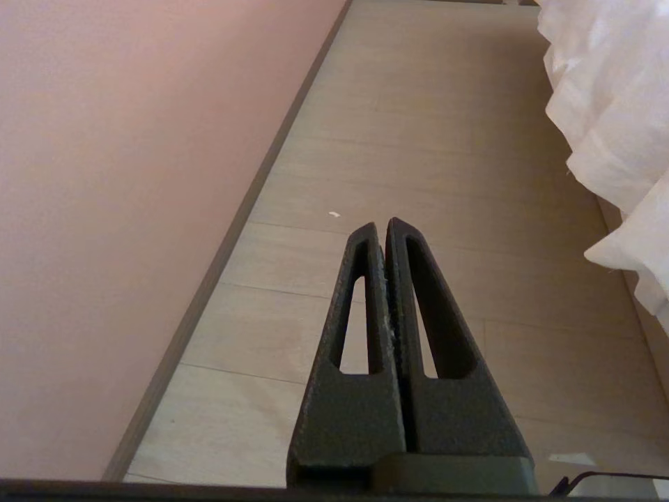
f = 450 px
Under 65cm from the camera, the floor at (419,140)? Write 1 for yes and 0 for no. 0
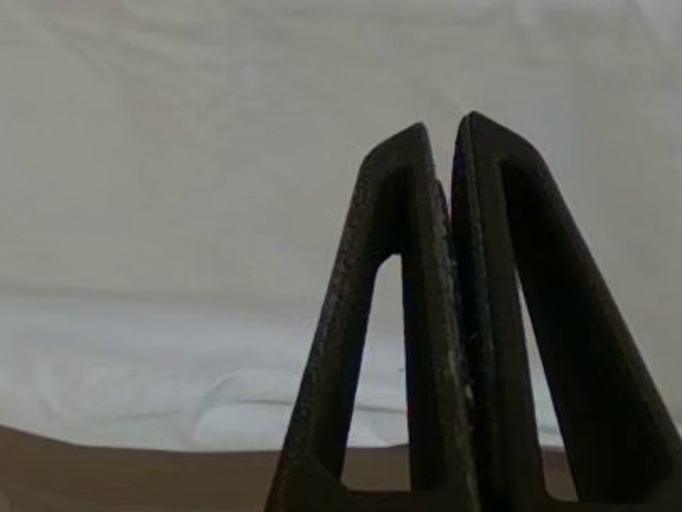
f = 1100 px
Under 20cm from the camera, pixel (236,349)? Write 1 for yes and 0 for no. 0
